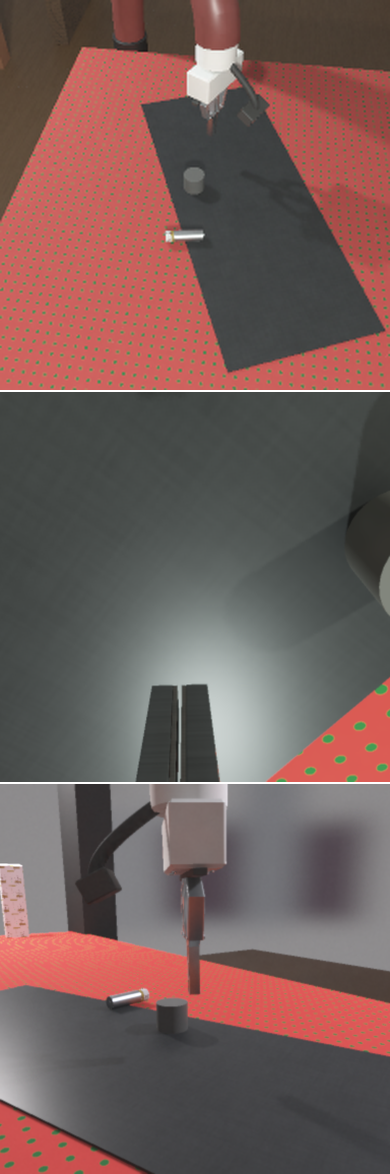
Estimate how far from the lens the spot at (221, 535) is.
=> 17.8 cm.
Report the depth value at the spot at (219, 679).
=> 21.1 cm.
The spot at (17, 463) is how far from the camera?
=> 16.3 cm.
